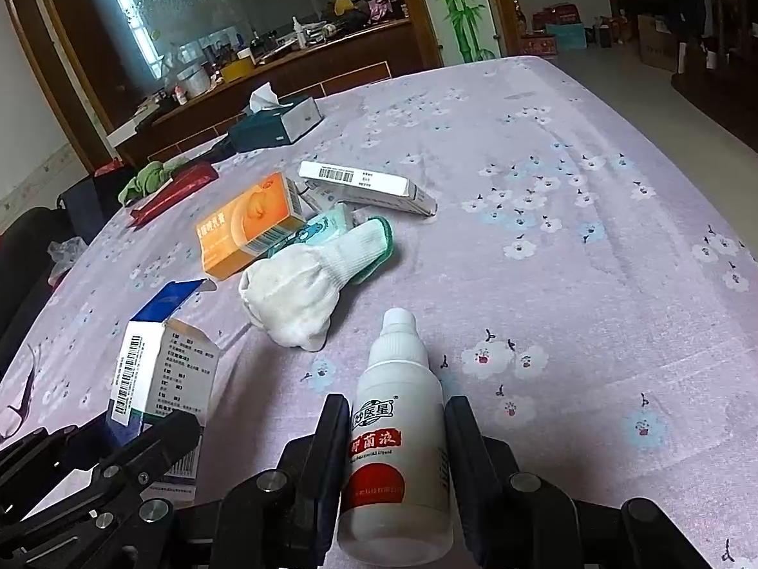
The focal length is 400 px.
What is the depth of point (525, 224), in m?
0.271
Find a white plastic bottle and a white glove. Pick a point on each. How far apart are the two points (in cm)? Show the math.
White plastic bottle: at (395, 502), depth ≈ 8.6 cm
White glove: at (291, 290), depth ≈ 23.0 cm
Difference in the image plane ≈ 8.2 cm
Depth difference = 23.0 − 8.6 = 14.4 cm
Distance = √(difference in the image plane² + depth difference²) = √(8.2² + 14.4²) = 16.6 cm
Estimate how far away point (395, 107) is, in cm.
55.9
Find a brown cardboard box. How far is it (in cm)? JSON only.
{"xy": [659, 49], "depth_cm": 224.8}
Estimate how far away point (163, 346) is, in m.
0.147
